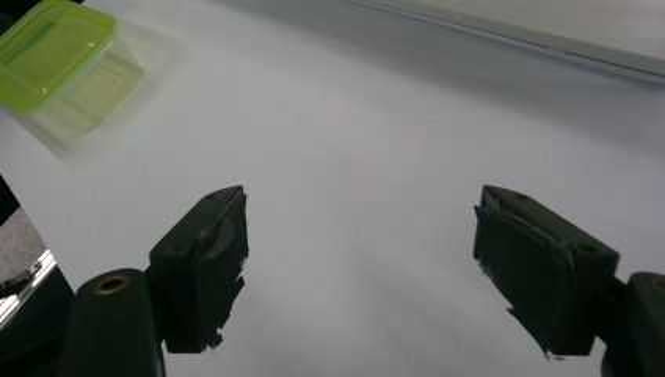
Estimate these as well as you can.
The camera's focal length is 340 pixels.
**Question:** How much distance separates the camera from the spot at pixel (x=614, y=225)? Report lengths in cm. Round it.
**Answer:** 16 cm

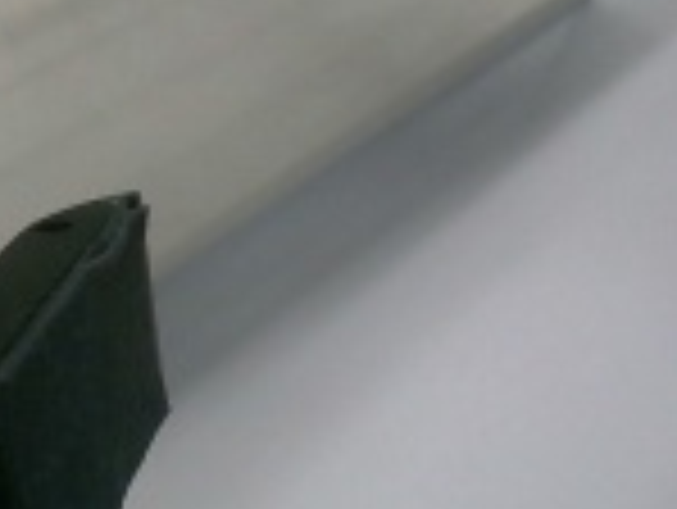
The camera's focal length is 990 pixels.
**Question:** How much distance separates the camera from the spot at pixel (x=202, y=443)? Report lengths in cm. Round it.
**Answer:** 31 cm

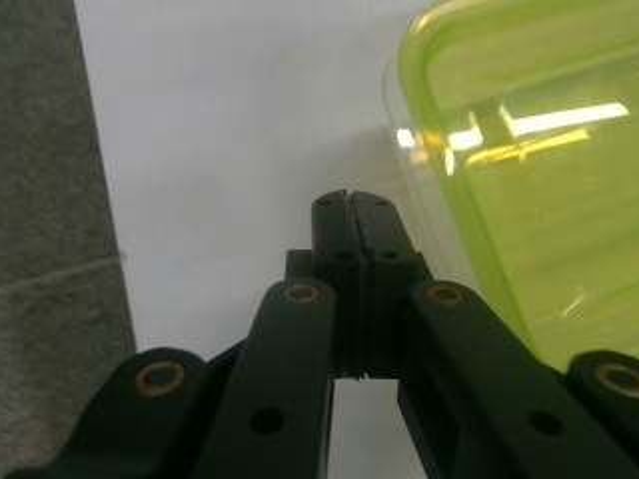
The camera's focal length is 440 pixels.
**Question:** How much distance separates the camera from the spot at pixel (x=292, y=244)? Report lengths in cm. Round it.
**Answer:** 15 cm

